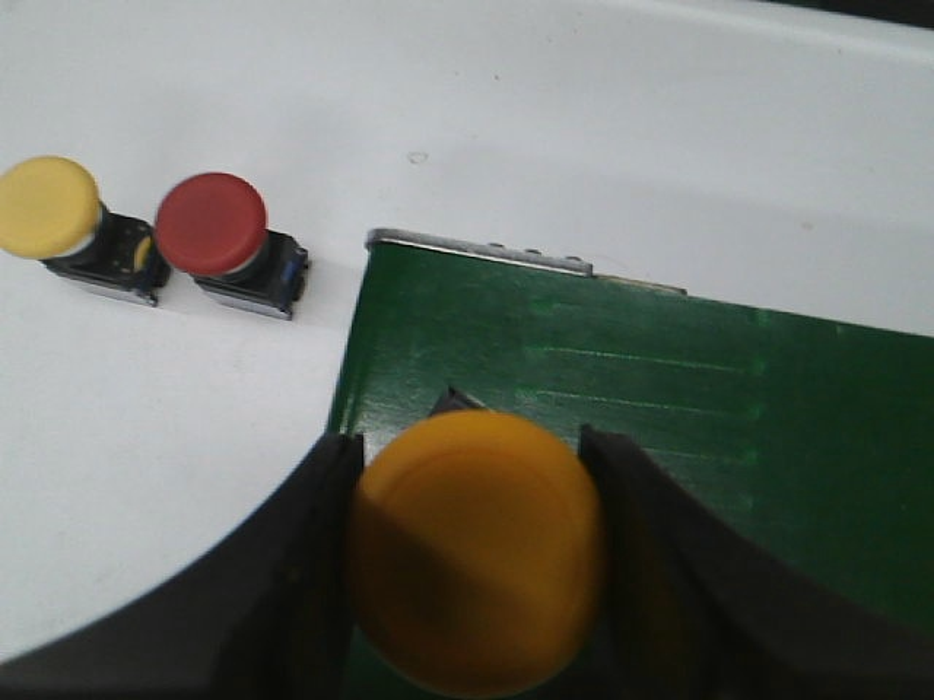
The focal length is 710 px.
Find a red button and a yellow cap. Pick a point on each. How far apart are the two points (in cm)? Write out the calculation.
Red button: at (212, 218), depth ≈ 24.6 cm
Yellow cap: at (50, 200), depth ≈ 24.8 cm
Difference across the image ≈ 5.6 cm
Depth difference = 24.8 − 24.6 = 0.2 cm
Distance = √(difference across the image² + depth difference²) = √(5.6² + 0.2²) = 5.6 cm
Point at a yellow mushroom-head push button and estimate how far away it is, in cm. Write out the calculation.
Position in the image: (475, 554)
Edge pixels: (345, 553), (604, 553)
Span in the image = 604 − 345 = 259 px
True span ≈ 3.7 cm
Distance = focal length × true span / span in the image = 710 × 3.7 / 259 = 10.1 cm
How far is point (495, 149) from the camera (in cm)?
33.6
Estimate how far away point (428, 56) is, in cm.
35.0
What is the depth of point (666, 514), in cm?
9.2
